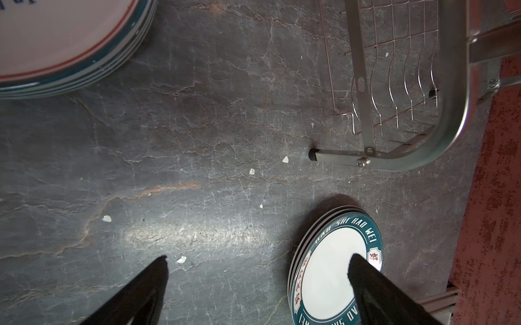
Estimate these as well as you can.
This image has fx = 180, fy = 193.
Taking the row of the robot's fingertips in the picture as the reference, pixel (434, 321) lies below it.
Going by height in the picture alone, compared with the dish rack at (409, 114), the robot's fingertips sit lower.
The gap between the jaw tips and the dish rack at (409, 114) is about 395 millimetres.
